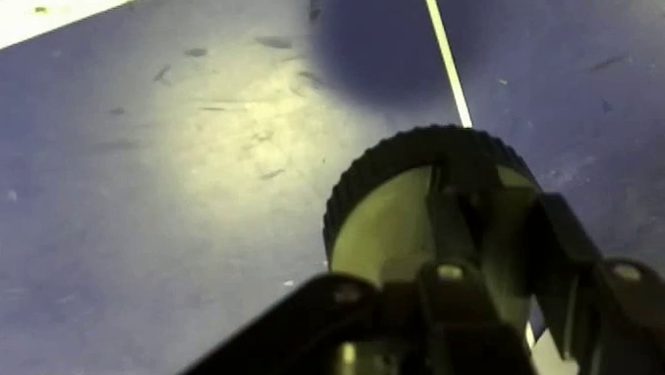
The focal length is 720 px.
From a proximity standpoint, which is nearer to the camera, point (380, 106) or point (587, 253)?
point (587, 253)

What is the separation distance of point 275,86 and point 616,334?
7.66 inches

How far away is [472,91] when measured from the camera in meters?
0.29

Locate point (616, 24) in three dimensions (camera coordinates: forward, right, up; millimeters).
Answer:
(282, 114, 65)

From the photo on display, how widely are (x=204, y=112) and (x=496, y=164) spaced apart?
0.485 ft

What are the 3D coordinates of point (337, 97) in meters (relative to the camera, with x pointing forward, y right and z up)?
(0.288, 0.002, 0.036)

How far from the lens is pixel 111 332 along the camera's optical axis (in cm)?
33.6

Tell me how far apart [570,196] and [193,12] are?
182 millimetres

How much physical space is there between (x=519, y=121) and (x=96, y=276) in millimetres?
194

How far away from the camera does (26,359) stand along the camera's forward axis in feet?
1.11

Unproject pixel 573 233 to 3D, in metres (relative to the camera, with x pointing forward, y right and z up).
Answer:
(0.145, 0.049, -0.009)

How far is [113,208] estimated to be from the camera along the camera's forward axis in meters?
0.30

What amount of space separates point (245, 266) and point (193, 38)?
106 mm

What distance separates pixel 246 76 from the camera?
280 millimetres

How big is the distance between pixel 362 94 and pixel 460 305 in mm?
181

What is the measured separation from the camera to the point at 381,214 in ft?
0.58

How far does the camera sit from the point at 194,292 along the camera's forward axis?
32.9 cm

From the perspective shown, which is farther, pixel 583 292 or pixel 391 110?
pixel 391 110

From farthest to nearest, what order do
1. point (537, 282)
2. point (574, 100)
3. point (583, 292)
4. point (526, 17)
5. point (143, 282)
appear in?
point (143, 282), point (574, 100), point (526, 17), point (537, 282), point (583, 292)

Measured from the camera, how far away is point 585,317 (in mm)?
130

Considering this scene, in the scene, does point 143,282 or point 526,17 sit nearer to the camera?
point 526,17

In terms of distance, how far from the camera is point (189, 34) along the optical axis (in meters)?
0.27

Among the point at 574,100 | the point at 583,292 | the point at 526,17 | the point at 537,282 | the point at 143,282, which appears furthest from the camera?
the point at 143,282
